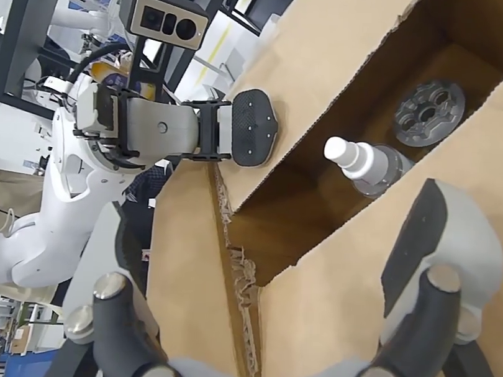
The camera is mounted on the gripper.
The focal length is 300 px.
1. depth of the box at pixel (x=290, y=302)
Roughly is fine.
178 millimetres
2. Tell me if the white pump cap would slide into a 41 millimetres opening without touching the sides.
Yes
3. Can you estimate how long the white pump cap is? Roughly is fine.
43 millimetres
